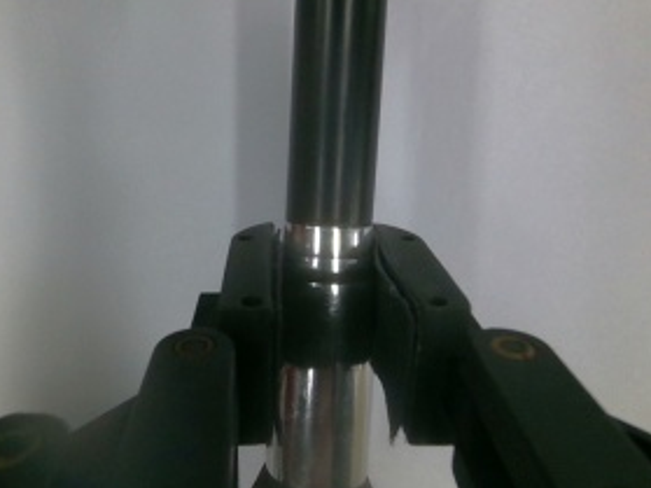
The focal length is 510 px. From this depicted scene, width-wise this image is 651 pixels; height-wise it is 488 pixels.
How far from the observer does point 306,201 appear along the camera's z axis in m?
0.08

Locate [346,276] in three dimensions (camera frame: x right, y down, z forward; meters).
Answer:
(0.003, 0.005, 0.082)

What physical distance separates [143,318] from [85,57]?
0.08 meters

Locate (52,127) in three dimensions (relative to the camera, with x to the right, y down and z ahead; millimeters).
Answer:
(-85, -36, 150)

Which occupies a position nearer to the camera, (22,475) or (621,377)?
(22,475)

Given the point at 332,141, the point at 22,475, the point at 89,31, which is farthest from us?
the point at 89,31

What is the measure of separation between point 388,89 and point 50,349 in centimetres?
13.3

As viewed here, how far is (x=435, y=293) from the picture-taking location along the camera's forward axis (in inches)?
2.95

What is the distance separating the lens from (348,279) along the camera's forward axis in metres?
0.08

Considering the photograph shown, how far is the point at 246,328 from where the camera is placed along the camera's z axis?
68mm

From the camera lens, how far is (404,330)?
7.4 centimetres

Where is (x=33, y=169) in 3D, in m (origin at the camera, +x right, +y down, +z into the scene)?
(-0.091, -0.023, 0.150)

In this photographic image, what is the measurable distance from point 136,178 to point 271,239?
0.08 metres

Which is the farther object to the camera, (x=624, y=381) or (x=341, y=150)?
(x=624, y=381)

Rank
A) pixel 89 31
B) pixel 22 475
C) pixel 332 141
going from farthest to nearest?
pixel 89 31 → pixel 332 141 → pixel 22 475

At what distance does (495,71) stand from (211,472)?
0.15 metres

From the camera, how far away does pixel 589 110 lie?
0.16m

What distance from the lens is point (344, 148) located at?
0.254 ft

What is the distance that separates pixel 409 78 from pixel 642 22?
0.07 m

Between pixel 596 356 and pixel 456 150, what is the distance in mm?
77

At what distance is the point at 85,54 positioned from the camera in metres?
0.15

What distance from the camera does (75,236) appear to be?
15.2 centimetres

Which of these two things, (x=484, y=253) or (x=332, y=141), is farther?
(x=484, y=253)
